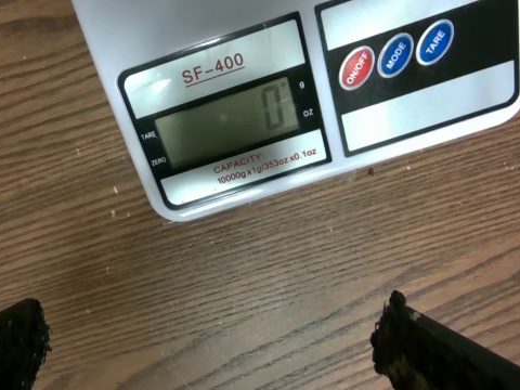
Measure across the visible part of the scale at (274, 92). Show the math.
Physical span ~ 15.3 cm
Opposite edges: (114, 110), (517, 110)
Span in the image = 517 - 114 = 403 px
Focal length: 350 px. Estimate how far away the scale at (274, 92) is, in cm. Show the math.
Distance = focal length * physical span / span in the image = 350 * 15.3 / 403 = 13.3 cm
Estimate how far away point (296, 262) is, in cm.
16.3
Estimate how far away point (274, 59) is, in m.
0.125
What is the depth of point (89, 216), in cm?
15.9
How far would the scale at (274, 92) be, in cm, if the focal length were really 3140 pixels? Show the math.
Distance = focal length * physical span / span in the image = 3140 * 15.3 / 403 = 119.2 cm
